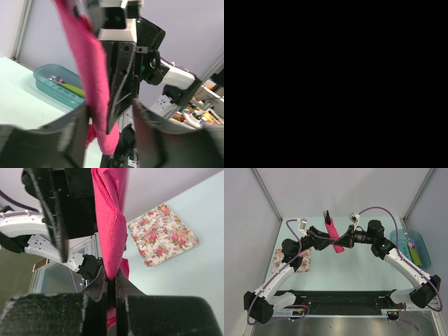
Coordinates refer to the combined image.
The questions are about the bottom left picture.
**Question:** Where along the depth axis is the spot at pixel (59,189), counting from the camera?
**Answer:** Close to 15.9 centimeters.

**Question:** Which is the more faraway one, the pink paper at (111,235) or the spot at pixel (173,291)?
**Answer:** It's the spot at pixel (173,291).

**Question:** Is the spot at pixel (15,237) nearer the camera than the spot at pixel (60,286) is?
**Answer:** Yes.

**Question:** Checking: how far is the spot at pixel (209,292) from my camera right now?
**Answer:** Around 39.8 centimeters.

